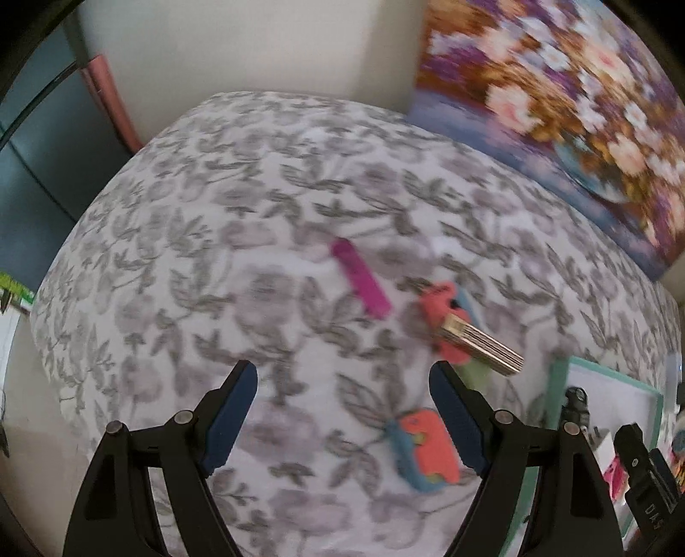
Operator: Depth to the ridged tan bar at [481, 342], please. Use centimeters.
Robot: Around 17.7 cm.
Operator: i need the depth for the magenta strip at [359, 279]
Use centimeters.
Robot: Around 23.4 cm.
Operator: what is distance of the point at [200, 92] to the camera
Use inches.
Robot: Around 20.7 in.
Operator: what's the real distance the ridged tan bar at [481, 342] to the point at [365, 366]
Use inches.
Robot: Around 3.8 in.
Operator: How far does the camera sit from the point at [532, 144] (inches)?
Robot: Around 10.5 in.
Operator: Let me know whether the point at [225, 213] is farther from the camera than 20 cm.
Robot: Yes.
